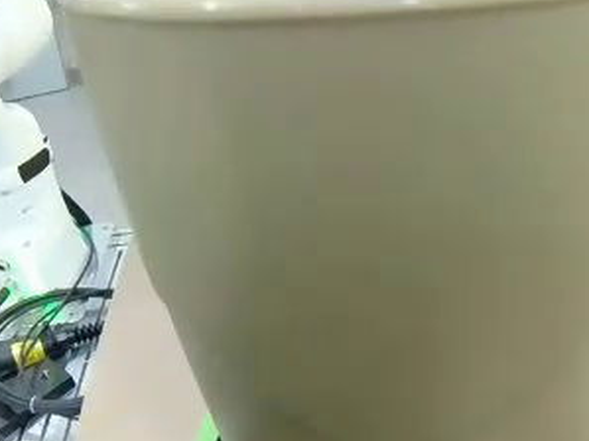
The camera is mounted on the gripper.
- Please give distance of the spot at (101, 428) from the spot at (24, 404). In cm, please.
- Going straight from the spot at (101, 428) to the spot at (24, 404) covers 25.1cm.
- Say which is nearer to the lens: the spot at (101, 428) or the spot at (91, 343).
- Of the spot at (101, 428) and the spot at (91, 343), nearest the camera position is the spot at (101, 428).
- How far is the spot at (442, 182) from where the picture was taken? In cm, please.
- From the viewpoint of this photo, the spot at (442, 182) is 6.2cm away.
- what is distance of the spot at (32, 144) to the camera
In cm, please.
- The spot at (32, 144) is at a depth of 85.7cm.
- What's the distance from my viewpoint to the spot at (18, 247)? In cm, please.
- The z-distance from the camera to the spot at (18, 247) is 88.0cm.
- The spot at (91, 343) from the spot at (442, 182), distance? In cm, please.
- distance from the spot at (91, 343) to the spot at (442, 182) is roughly 83.2cm
- how far away is the spot at (24, 404) from the camera in this shot
In cm, please.
- The camera depth at the spot at (24, 404) is 72.4cm.
